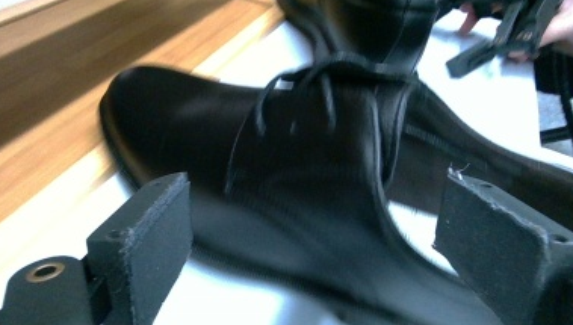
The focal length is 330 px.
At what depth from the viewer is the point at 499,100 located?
325 millimetres

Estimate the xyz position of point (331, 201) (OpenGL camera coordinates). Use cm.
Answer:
(1.8, -1.5, -12.7)

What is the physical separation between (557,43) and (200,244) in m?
0.40

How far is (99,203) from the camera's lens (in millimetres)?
205

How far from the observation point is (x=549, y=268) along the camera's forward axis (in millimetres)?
63

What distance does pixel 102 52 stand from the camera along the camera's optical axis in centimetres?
30.2

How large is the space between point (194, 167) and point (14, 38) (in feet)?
0.88

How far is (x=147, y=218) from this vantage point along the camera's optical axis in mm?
72

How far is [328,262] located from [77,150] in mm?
192

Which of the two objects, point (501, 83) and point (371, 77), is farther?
point (501, 83)

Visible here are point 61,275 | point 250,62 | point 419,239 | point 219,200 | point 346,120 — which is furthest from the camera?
point 250,62

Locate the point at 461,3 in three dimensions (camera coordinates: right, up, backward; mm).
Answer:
(194, 176, -365)

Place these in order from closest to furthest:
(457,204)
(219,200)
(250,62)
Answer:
(457,204) < (219,200) < (250,62)

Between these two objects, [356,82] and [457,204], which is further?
[356,82]

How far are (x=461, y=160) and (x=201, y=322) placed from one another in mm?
156

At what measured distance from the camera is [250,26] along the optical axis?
35.2 centimetres

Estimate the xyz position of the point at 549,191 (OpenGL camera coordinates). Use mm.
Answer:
(111, -12, -138)

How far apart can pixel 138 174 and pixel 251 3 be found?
0.931 ft

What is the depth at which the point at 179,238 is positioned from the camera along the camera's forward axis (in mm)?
88

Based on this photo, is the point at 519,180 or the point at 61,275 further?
the point at 519,180

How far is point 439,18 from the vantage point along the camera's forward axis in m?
0.39

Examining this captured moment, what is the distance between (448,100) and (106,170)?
0.981 feet

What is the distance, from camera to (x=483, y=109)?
1.024ft
